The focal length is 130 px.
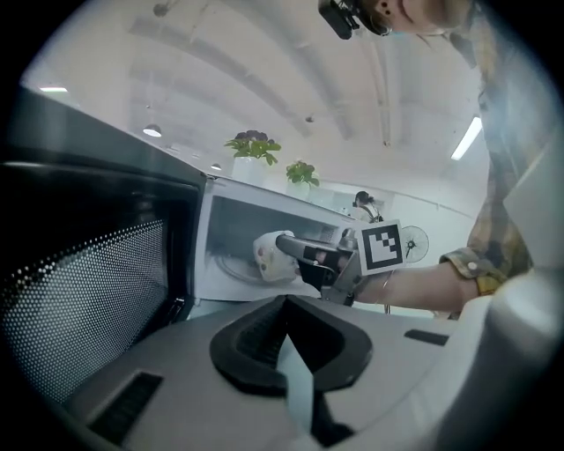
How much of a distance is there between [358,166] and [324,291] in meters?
3.88

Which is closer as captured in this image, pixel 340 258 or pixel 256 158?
pixel 340 258

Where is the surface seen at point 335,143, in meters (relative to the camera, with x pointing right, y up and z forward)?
(1.515, 2.473, 3.387)

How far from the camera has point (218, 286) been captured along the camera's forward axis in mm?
242

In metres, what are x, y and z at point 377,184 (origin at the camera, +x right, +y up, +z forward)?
(2.345, 1.068, 2.843)

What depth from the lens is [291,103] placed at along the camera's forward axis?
2.53m

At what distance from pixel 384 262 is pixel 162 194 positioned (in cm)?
24.9

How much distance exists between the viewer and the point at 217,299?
0.24 m

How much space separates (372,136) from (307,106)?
1742 mm

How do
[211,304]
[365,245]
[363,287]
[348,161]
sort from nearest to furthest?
[365,245] → [363,287] → [211,304] → [348,161]

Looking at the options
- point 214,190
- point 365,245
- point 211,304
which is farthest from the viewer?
point 211,304

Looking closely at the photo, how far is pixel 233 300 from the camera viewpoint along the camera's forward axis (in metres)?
0.26

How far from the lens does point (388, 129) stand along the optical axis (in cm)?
213.2

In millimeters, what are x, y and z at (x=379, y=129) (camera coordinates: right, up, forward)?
(2227, 2271, 2287)

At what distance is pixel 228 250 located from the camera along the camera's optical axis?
40.8 centimetres

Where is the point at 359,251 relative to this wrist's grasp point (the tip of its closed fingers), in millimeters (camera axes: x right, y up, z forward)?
(87, 23, 43)

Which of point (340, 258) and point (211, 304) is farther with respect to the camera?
point (211, 304)

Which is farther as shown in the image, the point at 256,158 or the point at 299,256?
the point at 256,158

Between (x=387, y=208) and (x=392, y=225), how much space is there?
11.727 feet

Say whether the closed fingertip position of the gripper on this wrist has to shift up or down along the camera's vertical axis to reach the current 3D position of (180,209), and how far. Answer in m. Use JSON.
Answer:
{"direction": "up", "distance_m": 0.075}

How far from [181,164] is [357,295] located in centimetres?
28.3

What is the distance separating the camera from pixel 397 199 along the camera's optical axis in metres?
2.55

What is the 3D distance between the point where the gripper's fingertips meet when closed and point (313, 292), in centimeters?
26.9

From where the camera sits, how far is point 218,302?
9.75 inches

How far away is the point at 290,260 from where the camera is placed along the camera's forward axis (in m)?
0.25

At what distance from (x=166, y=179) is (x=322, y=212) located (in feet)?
0.87

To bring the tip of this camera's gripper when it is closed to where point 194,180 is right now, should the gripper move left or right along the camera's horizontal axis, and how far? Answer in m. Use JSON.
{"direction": "left", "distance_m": 0.116}
